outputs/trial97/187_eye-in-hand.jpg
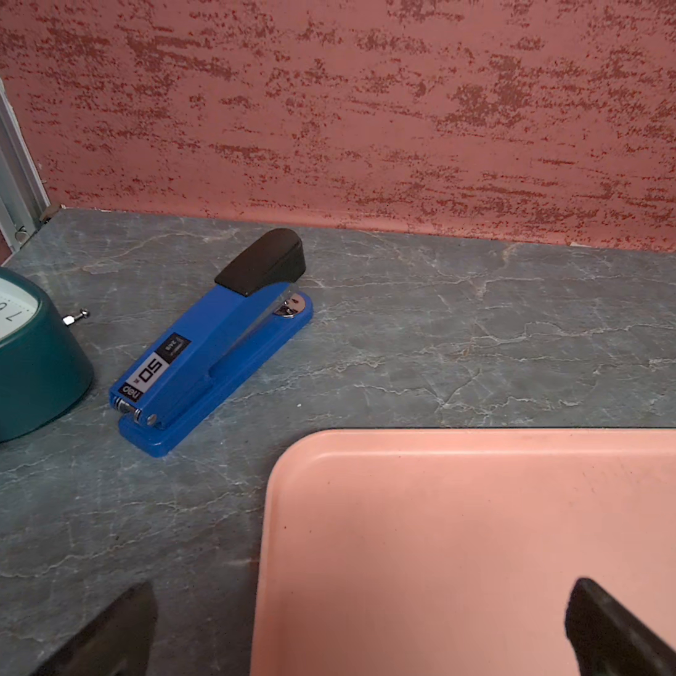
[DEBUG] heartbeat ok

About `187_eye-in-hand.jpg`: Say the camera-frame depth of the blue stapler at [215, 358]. 23.8 cm
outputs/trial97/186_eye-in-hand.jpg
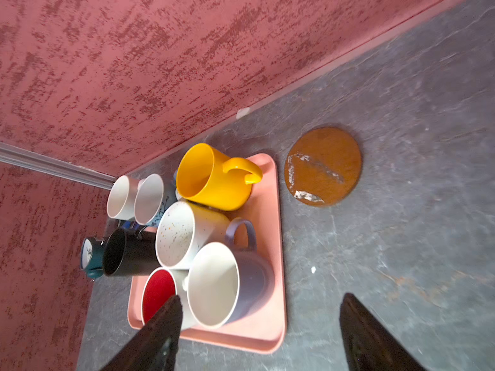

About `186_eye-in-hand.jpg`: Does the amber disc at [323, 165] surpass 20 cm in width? No
